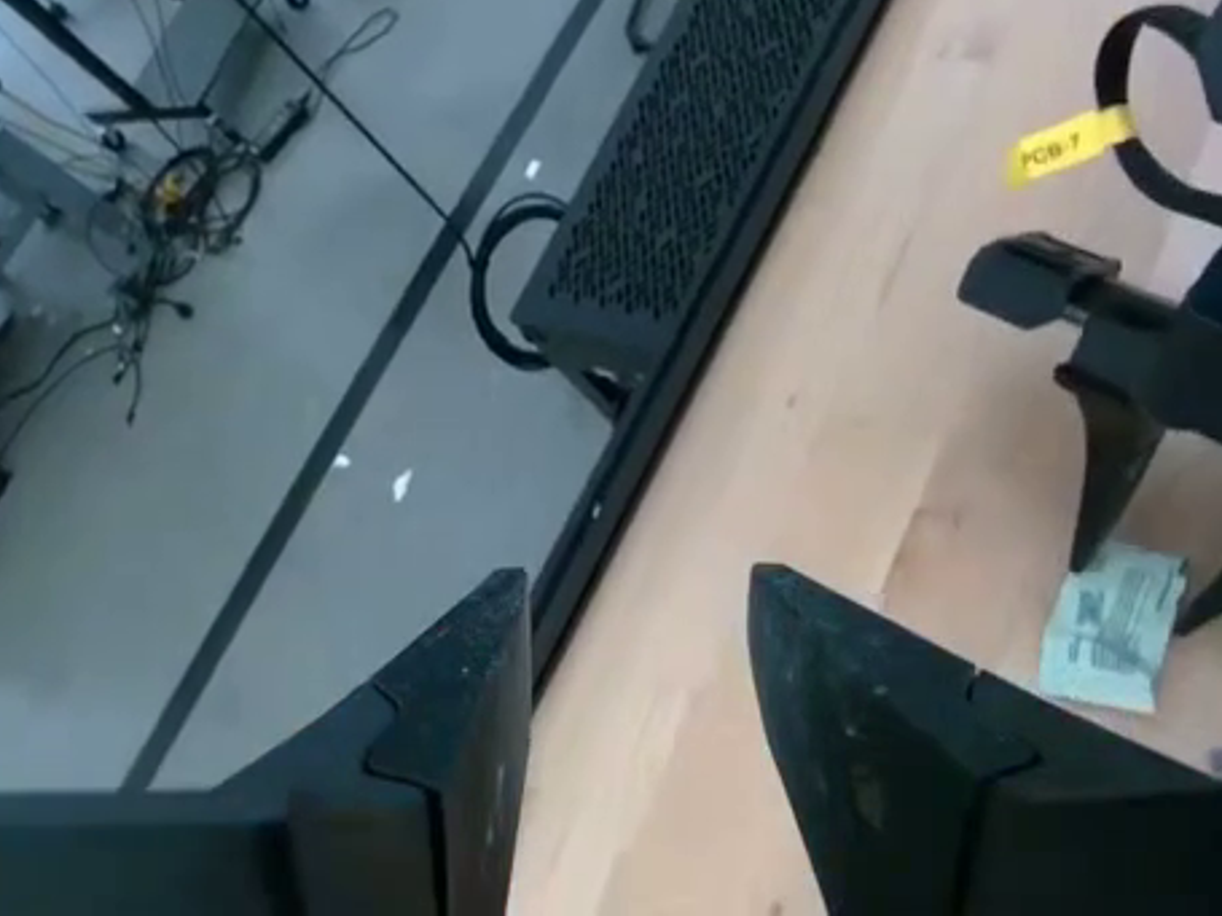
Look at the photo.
The depth of the paper @ (1110,629) is 29.4 centimeters.
Measured along its longest side, the paper @ (1110,629) is about 5.7 centimeters.
